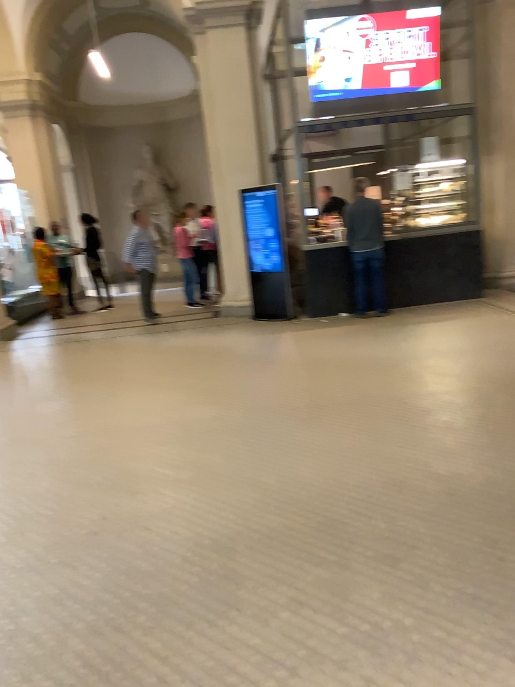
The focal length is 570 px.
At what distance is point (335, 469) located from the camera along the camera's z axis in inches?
127

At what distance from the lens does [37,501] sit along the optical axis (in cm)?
324

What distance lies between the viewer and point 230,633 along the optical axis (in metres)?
2.06

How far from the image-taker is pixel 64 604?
7.59ft

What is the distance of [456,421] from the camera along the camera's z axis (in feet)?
12.3

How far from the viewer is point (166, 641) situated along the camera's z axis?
2.05 metres

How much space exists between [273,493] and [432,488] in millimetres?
816

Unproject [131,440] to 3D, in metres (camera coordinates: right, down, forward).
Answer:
(-0.89, 0.69, 4.00)

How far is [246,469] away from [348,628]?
140 cm

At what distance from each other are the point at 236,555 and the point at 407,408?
6.52 ft

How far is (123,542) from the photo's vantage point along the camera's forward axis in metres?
2.72

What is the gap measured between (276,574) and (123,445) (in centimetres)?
187

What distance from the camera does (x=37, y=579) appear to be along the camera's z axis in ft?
8.21

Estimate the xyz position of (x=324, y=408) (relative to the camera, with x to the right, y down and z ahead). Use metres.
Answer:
(0.49, 0.49, 4.23)

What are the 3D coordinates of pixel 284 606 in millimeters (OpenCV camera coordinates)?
(98, 1005, 2164)

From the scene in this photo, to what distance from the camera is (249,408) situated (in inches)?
173

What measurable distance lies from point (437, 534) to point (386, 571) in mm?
359
